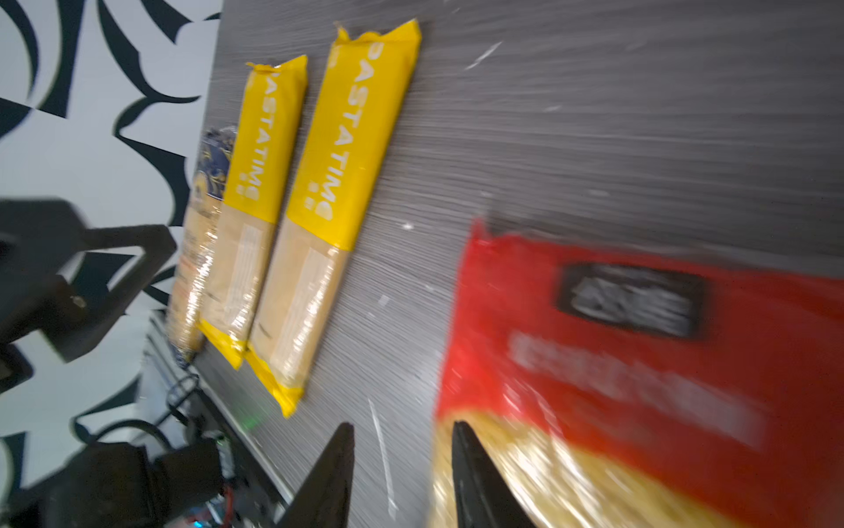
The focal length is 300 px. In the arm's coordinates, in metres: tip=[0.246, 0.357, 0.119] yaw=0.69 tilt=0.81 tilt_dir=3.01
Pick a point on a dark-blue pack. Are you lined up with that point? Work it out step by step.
Dark-blue pack: at (207, 183)
Spot straight below the gripper: (481, 389)
Gap right in the picture ≈ -0.336 m
Gap up in the picture ≈ 0.166 m
Picture right, in the arm's axes = (cos(yaw), sin(yaw)) = (cos(0.69), sin(0.69)) = (0.771, 0.637)
Picture up, in the arm's axes = (-sin(yaw), cos(yaw)) = (-0.637, 0.771)
Move = gap right × picture right + gap up × picture up = -0.336 × (0.771, 0.637) + 0.166 × (-0.637, 0.771) = (-0.365, -0.086) m
Goal = tip + move = (0.246, 0.357) + (-0.365, -0.086) = (-0.119, 0.271) m
Length of the move = √((-0.365)² + (-0.086)²) = 0.375 m
Lined up (within 0.02 m)? 0.375 ≥ 0.02, so no
